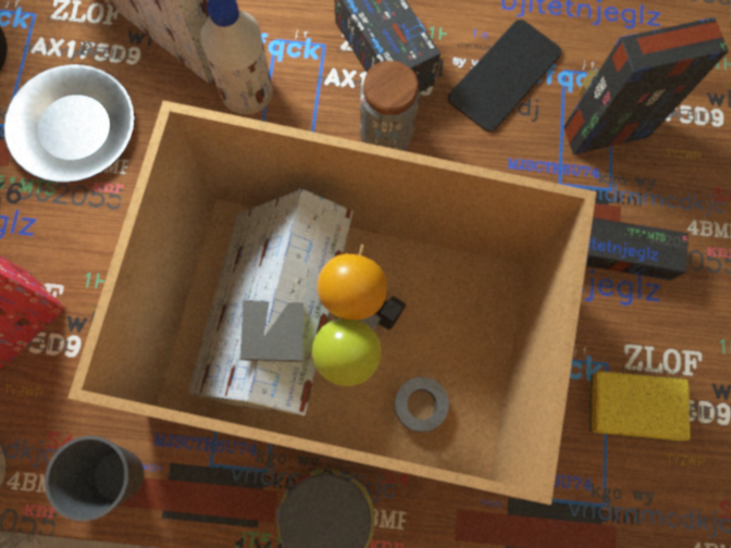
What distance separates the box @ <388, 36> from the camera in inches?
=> 31.8
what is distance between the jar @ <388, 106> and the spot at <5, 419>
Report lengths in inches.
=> 20.6
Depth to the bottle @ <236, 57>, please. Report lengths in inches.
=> 29.3
